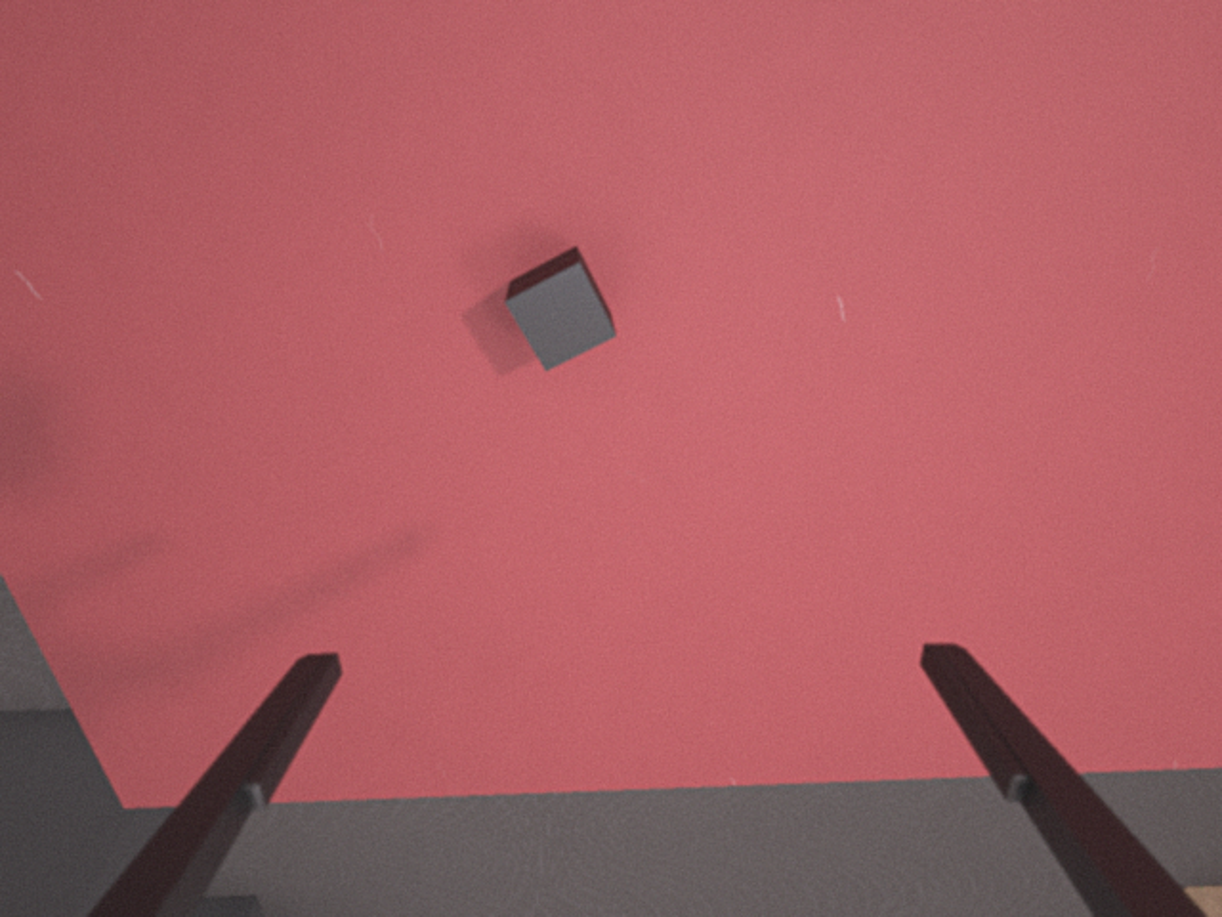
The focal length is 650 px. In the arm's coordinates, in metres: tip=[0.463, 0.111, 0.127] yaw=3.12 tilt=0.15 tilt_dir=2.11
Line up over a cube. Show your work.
Cube: pixel (560, 308)
Going straight down, the gripper lands at: (587, 331)
Gap right in the image ≈ -0.008 m
Gap up in the image ≈ 0.017 m
Image right, in the arm's axes = (cos(yaw), sin(yaw)) = (cos(3.12), sin(3.12)) = (-1.000, 0.022)
Image up, in the arm's axes = (-sin(yaw), cos(yaw)) = (-0.022, -1.000)
Move = gap right × image right + gap up × image up = -0.008 × (-1.000, 0.022) + 0.017 × (-0.022, -1.000) = (0.008, -0.017) m
Target = tip + move = (0.463, 0.111) + (0.008, -0.017) = (0.471, 0.094) m
Length of the move = √(0.008² + (-0.017)²) = 0.019 m
Already lined up (within 0.02 m)? 0.019 < 0.02, so yes
